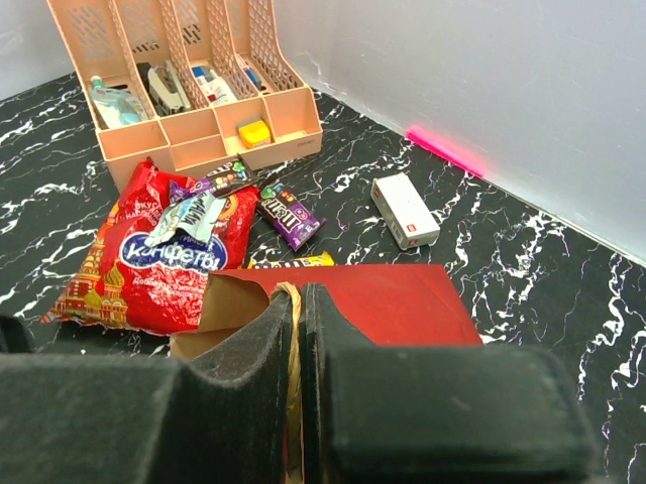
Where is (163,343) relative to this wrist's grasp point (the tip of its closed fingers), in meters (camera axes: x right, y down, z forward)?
(-0.178, 0.096, 0.307)

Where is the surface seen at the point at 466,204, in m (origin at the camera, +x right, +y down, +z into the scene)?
(0.232, -0.068, 0.641)

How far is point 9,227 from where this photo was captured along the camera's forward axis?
1.744 feet

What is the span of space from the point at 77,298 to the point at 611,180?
0.733m

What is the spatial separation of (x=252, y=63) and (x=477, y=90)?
0.434 metres

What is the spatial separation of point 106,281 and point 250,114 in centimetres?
33.8

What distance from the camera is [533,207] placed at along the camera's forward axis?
652mm

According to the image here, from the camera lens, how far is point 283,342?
4.25 inches

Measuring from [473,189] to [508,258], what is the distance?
0.465 feet

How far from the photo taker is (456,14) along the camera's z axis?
0.583m

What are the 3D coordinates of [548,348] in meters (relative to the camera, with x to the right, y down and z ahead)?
(0.286, 0.131, 0.501)

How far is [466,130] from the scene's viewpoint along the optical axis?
2.205ft

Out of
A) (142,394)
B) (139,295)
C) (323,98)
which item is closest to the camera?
(142,394)

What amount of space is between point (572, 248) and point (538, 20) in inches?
13.02

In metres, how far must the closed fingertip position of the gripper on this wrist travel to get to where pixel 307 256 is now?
0.400

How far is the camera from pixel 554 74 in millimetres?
550

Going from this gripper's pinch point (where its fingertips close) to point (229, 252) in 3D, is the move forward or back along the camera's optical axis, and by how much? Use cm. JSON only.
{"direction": "forward", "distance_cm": 32.4}

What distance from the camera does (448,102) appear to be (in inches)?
26.20

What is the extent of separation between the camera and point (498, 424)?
0.102 ft

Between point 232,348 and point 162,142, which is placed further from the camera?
point 162,142

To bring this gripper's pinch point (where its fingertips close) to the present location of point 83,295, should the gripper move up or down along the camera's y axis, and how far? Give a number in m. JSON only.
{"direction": "down", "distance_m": 0.039}

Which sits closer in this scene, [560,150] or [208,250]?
[208,250]

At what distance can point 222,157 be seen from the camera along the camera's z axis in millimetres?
591

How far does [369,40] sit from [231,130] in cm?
29.4

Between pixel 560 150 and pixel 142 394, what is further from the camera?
pixel 560 150

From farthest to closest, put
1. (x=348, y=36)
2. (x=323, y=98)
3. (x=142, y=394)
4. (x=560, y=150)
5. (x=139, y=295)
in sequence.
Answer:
1. (x=323, y=98)
2. (x=348, y=36)
3. (x=560, y=150)
4. (x=139, y=295)
5. (x=142, y=394)

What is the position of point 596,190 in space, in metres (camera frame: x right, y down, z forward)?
(0.417, -0.086, 0.602)
